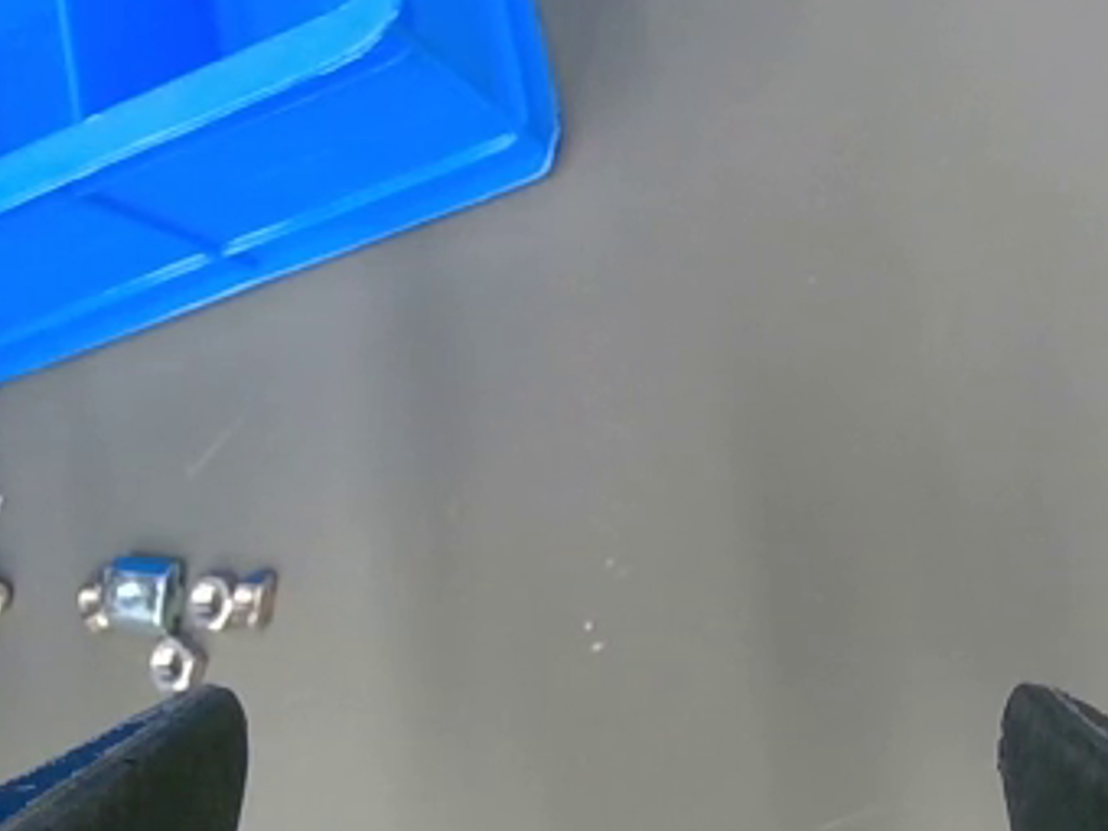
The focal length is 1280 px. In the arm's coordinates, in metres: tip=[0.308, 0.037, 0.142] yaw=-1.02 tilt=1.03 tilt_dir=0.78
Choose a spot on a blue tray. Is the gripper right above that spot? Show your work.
Blue tray: at (17, 50)
Where the gripper would land: (840, 703)
Gap right in the picture ≈ -0.222 m
Gap up in the picture ≈ 0.176 m
Picture right, in the arm's axes = (cos(yaw), sin(yaw)) = (cos(-1.02), sin(-1.02)) = (0.523, -0.852)
Picture up, in the arm's axes = (-sin(yaw), cos(yaw)) = (0.852, 0.523)
Move = gap right × picture right + gap up × picture up = -0.222 × (0.523, -0.852) + 0.176 × (0.852, 0.523) = (0.034, 0.281) m
New position = tip + move = (0.308, 0.037) + (0.034, 0.281) = (0.342, 0.318) m
Length of the move = √(0.034² + 0.281²) = 0.283 m
Lined up (within 0.02 m)? 0.283 ≥ 0.02, so no
